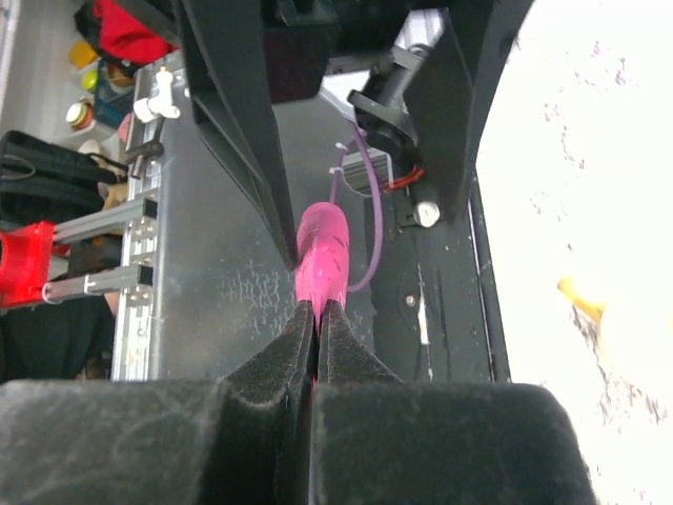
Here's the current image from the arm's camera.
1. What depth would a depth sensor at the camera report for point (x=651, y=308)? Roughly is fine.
Approximately 310 millimetres
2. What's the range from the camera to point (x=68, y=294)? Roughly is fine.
Approximately 719 millimetres
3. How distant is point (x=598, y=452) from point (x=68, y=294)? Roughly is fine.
Approximately 799 millimetres
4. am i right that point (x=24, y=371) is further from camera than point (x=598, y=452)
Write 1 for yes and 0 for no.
1
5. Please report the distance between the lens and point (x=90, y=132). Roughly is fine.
Approximately 1949 millimetres
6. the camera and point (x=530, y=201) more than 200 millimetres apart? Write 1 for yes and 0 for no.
1
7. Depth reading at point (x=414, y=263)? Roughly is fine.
Approximately 472 millimetres
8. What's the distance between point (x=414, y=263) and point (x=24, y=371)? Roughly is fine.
Approximately 865 millimetres
